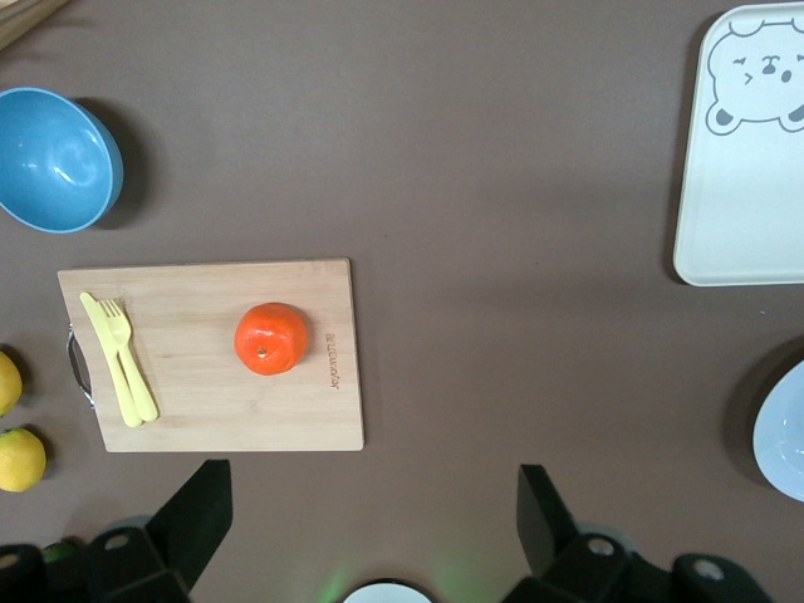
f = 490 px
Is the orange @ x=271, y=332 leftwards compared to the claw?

yes

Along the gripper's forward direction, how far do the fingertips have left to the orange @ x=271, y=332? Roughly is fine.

about 33 centimeters

